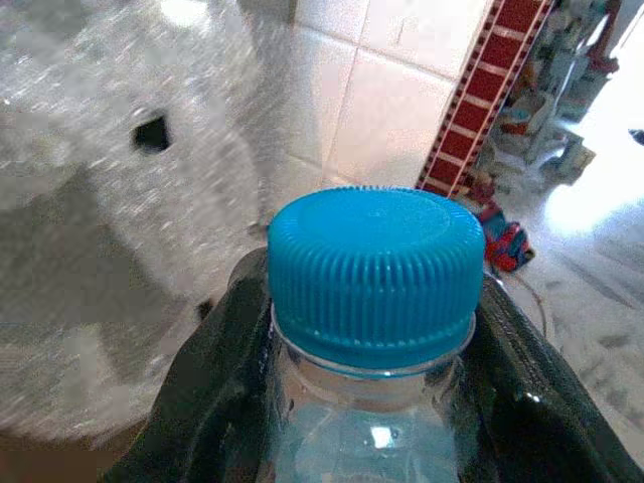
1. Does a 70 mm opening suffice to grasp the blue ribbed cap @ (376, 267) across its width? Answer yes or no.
Yes.
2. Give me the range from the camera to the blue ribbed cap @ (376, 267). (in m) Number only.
0.055
